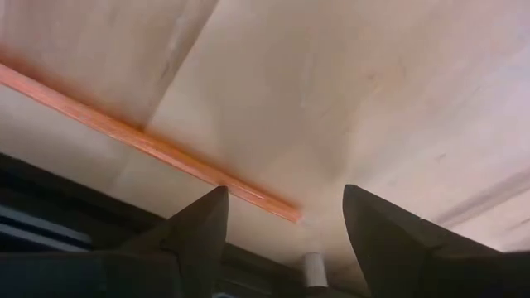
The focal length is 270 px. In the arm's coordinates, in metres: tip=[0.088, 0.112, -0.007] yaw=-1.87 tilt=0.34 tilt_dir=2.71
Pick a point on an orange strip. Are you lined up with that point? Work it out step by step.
Orange strip: pixel (150, 144)
Going straight down, the gripper lands at: (288, 185)
Error right in the image ~ -0.053 m
Error up in the image ~ 0.021 m
Image right, in the arm's axes = (cos(yaw), sin(yaw)) = (cos(-1.87), sin(-1.87)) = (-0.295, -0.956)
Image up, in the arm's axes = (-sin(yaw), cos(yaw)) = (0.956, -0.295)
Move = error right * image right + error up * image up = -0.053 * (-0.295, -0.956) + 0.021 * (0.956, -0.295) = (0.036, 0.044) m
Target = tip + move = (0.088, 0.112) + (0.036, 0.044) = (0.124, 0.156) m
Distance to move = sqrt(0.036**2 + 0.044**2) = 0.057 m
Lined up (within 0.02 m)? 0.057 >= 0.02, so no
